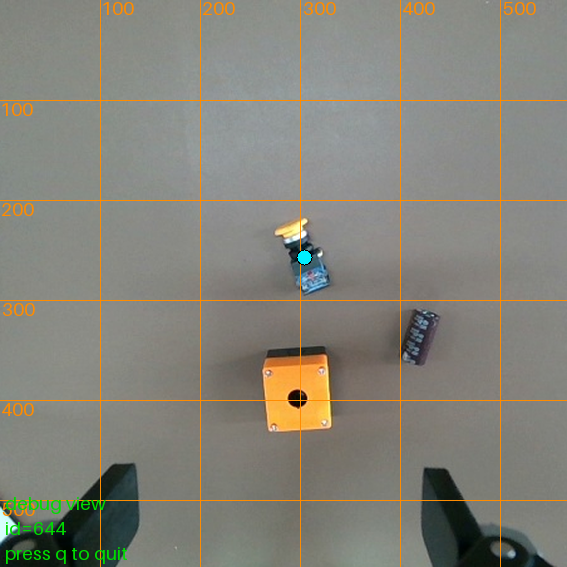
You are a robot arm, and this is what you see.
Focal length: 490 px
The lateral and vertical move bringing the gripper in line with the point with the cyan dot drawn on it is 0.0 centimeters to the right and 6.6 centimeters up.
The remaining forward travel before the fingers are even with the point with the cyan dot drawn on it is 38.8 centimeters.
